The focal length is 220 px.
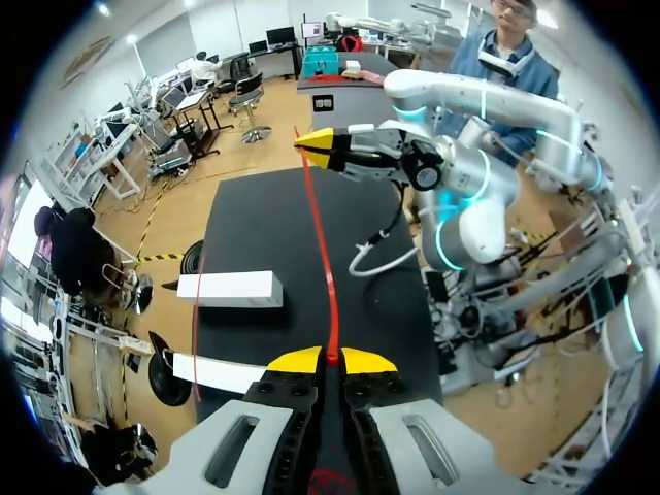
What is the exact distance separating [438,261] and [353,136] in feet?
0.903

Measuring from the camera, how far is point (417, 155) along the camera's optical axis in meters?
0.249

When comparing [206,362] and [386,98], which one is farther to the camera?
[386,98]

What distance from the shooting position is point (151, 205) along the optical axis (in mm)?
1819

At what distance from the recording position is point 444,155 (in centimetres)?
26.9

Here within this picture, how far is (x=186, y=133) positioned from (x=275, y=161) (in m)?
1.224

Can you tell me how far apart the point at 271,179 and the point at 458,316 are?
1247 mm

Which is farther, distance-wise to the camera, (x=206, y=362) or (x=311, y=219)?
(x=311, y=219)

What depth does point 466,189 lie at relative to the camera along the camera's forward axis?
0.964 feet

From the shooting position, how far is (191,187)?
1.889 metres

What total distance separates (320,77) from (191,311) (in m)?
2.026

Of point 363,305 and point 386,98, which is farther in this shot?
point 386,98

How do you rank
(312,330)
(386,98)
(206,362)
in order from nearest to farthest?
(206,362), (312,330), (386,98)

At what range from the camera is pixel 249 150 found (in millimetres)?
2106

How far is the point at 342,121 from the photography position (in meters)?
1.536

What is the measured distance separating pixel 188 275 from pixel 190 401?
4.187ft

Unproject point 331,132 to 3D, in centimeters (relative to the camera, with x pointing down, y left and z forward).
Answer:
(-14.7, 0.4, 23.4)

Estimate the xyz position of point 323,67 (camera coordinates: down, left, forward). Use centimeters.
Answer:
(-149.0, 9.3, 126.0)

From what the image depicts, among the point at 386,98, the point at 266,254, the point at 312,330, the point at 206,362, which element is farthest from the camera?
the point at 386,98

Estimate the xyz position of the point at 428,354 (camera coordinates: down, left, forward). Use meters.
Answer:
(0.264, -0.248, 0.499)

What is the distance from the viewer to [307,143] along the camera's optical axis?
24.3 centimetres

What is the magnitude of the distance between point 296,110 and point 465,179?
2.973m

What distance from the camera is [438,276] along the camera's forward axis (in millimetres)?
1255
